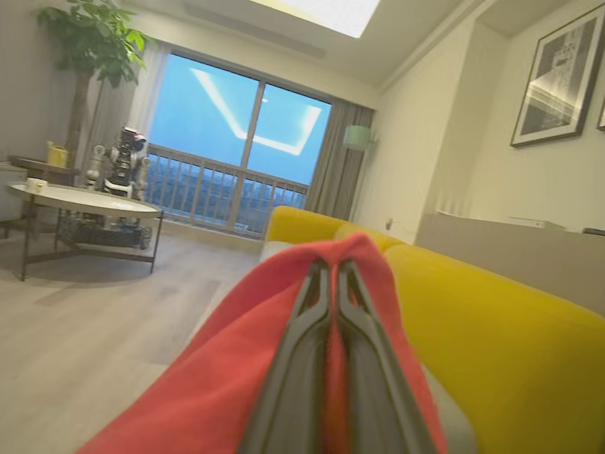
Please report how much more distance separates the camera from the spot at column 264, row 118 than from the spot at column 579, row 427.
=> Around 3.39 m deeper.
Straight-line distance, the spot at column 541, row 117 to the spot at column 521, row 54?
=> Looks like 0.60 m.
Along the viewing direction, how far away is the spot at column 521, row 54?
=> 1.79 m.
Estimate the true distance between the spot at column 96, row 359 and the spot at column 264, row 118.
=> roughly 3.40 m
